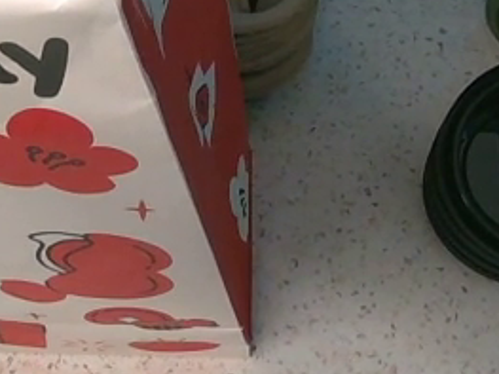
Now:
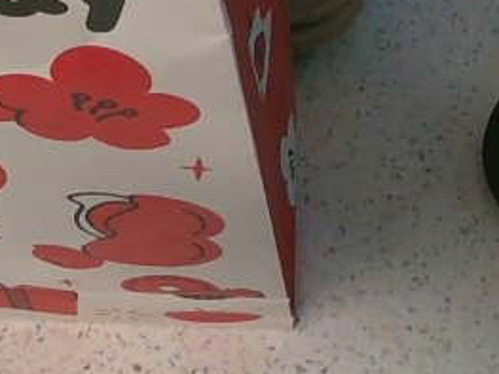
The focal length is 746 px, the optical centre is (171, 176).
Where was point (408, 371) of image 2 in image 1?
out of view
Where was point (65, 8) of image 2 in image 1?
[15, 79]
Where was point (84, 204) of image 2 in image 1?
[44, 242]
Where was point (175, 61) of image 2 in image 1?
[111, 121]
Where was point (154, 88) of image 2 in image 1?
[96, 142]
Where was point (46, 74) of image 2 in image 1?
[3, 131]
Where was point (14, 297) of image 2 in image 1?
out of view
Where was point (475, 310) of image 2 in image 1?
[419, 335]
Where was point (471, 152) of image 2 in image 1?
[414, 188]
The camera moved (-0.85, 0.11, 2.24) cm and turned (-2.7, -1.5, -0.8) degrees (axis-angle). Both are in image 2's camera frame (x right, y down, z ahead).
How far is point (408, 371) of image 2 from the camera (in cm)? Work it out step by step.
In image 1: out of view, so can't triangulate
Depth by eye ≈ 30.8 cm
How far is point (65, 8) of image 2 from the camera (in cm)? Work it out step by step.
In image 1: (15, 79)
Lens distortion: small
Corrected for the turn = (15, 79) rotated by (2.7, 1.5, 0.8) degrees = (36, 42)
Parallax in y = 42 - 8 = 34 px
Pixels from centre = 42 - 176 = -134 px
Depth = (focal length * move down - pixels from centre * move ahead) / parallax = (746 * 0.11 - (-134) * 2.24) / 34 = (82.06 - (-300.16)) / 34 = 382.22 / 34 = 11.2 cm
